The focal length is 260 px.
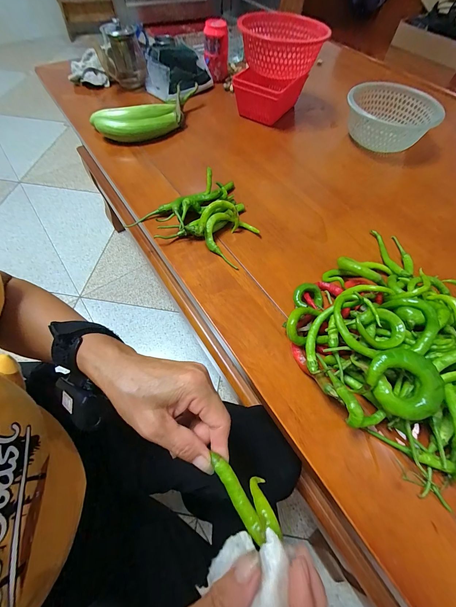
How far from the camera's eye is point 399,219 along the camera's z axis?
0.451m

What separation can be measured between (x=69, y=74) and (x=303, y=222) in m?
0.605

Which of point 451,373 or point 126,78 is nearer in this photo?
point 451,373

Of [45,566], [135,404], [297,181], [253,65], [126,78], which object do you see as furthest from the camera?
[126,78]

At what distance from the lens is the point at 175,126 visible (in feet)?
1.703

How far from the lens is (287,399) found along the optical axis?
291 millimetres

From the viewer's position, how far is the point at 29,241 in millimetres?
1009

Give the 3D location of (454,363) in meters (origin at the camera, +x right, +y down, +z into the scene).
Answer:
(0.223, 0.060, 0.257)

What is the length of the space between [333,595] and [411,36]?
207.8 cm

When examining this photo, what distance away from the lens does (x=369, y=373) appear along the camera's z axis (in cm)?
24.8

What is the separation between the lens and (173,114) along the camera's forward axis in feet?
1.676

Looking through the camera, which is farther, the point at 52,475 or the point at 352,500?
the point at 52,475

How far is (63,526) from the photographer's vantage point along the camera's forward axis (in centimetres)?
29.5

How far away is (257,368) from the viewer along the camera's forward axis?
30.8cm

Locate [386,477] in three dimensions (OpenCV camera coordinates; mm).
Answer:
(156, 172, 259)

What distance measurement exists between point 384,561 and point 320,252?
1.149 feet

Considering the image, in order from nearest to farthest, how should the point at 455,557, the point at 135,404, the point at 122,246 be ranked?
the point at 135,404
the point at 455,557
the point at 122,246

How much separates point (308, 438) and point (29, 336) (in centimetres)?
30.2

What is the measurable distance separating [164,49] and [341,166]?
0.479 metres

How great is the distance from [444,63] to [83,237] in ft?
5.833

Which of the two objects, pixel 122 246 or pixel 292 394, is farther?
pixel 122 246

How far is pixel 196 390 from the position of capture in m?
0.202

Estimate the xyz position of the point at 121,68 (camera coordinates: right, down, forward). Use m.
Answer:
(-0.238, -0.525, 0.578)
